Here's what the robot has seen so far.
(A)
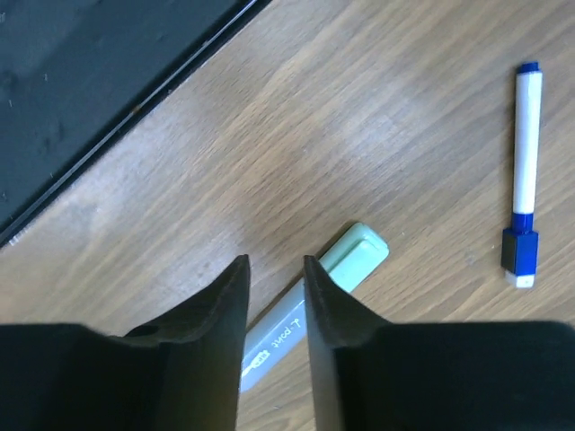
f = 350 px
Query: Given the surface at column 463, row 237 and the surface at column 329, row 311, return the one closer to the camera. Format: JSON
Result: {"result": "surface at column 329, row 311"}
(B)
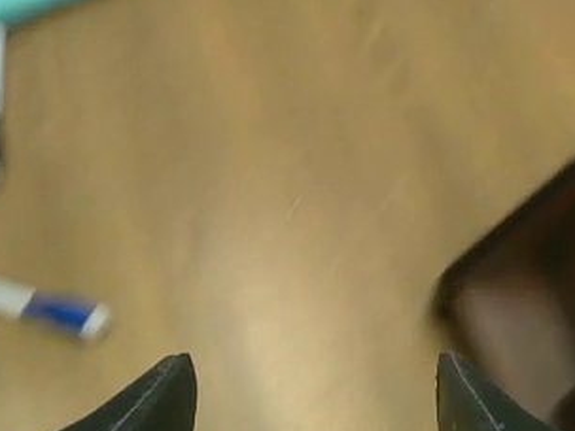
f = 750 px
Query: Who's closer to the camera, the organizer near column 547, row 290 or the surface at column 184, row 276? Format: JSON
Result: {"result": "organizer near column 547, row 290"}
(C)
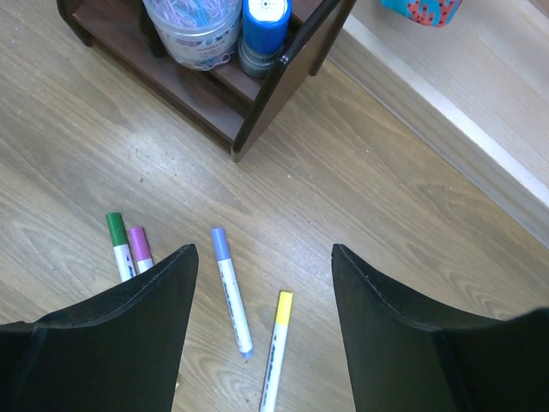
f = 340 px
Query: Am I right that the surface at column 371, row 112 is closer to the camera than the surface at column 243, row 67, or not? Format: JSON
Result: {"result": false}
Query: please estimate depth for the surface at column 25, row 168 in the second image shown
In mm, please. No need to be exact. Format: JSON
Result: {"result_mm": 431}
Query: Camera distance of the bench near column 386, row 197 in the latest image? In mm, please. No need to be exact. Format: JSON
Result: {"result_mm": 350}
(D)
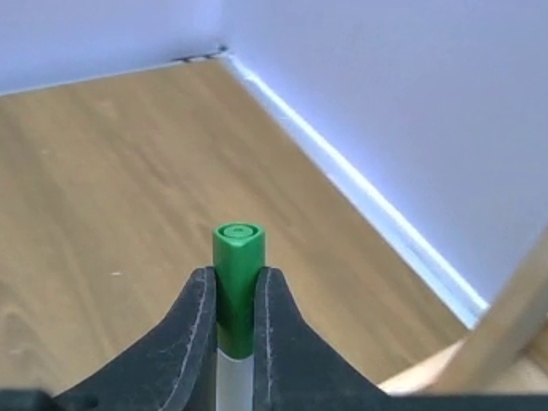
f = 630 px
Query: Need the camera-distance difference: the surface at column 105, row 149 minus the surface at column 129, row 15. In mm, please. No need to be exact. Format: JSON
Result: {"result_mm": -109}
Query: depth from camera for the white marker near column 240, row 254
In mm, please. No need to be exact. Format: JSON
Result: {"result_mm": 137}
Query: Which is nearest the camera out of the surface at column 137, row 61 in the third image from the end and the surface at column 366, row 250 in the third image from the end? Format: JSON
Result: {"result": "surface at column 366, row 250 in the third image from the end"}
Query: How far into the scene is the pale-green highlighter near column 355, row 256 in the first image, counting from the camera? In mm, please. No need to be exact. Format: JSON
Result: {"result_mm": 175}
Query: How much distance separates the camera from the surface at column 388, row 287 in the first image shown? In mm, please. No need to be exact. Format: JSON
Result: {"result_mm": 196}
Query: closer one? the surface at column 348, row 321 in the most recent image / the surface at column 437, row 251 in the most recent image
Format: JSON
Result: {"result": "surface at column 348, row 321 in the most recent image"}
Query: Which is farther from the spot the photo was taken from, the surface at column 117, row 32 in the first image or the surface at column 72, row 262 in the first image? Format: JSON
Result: {"result": "surface at column 72, row 262 in the first image"}
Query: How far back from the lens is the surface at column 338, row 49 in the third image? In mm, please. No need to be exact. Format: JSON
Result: {"result_mm": 329}
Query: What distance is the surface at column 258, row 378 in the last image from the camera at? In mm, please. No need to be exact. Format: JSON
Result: {"result_mm": 85}
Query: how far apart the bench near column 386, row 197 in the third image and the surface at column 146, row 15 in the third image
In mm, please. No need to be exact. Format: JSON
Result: {"result_mm": 266}
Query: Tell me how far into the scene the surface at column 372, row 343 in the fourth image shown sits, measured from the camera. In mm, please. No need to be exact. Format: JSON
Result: {"result_mm": 477}
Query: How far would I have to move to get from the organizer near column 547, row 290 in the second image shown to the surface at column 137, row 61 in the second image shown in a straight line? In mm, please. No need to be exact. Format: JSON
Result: {"result_mm": 281}
